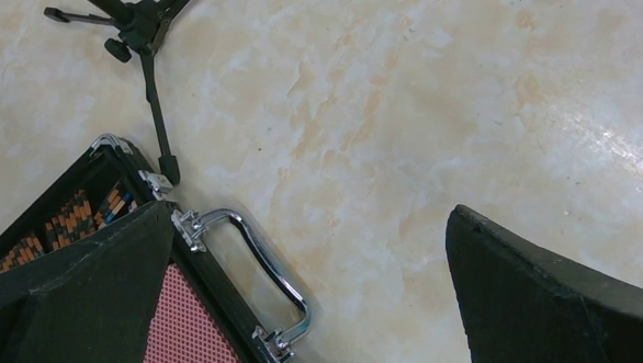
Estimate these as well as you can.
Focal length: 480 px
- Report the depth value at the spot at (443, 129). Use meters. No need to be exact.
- 0.31 m
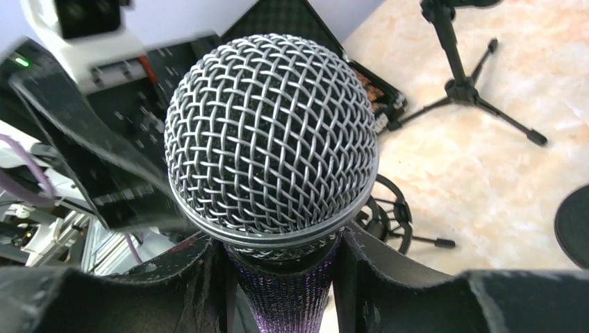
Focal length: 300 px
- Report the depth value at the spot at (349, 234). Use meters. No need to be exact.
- 0.10 m
